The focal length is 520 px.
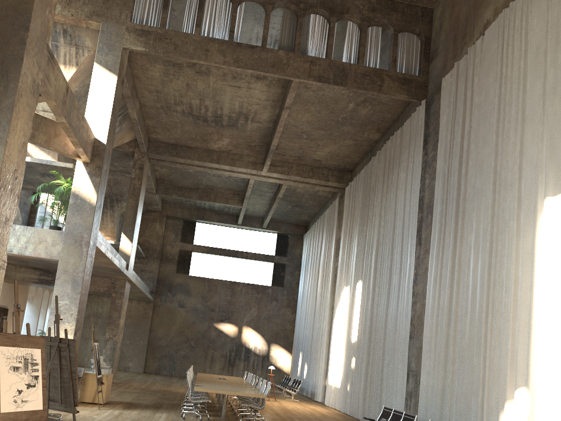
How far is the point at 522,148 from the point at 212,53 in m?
8.14

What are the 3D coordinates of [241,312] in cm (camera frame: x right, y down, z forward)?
(-217, 568, 2882)

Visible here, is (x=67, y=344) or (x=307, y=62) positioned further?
(x=307, y=62)

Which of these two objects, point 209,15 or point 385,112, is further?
point 385,112

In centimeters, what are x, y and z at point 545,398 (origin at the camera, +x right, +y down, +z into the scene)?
(375, 264, 714)

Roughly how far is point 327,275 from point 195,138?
7.81 metres

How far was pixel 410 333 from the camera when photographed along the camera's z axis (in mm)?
12709

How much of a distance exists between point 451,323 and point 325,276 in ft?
40.2

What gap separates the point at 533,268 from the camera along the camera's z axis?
315 inches

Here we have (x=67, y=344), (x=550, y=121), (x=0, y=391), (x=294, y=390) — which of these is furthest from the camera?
(x=294, y=390)

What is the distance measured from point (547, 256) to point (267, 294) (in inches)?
883

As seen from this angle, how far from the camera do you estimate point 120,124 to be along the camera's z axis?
18.7m

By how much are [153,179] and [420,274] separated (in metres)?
15.1

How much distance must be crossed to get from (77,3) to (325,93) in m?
6.94

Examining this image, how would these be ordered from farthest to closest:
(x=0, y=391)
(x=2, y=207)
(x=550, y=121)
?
(x=550, y=121)
(x=2, y=207)
(x=0, y=391)

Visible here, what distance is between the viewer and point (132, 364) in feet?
88.3

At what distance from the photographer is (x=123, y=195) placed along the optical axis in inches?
979

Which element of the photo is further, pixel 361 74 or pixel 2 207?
pixel 361 74

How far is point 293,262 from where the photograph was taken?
30.0m

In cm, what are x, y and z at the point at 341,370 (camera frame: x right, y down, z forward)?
(212, 556, 1771)

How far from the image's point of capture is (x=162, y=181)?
25491mm

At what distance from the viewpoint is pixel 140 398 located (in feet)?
48.2

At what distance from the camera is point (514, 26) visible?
10.2m
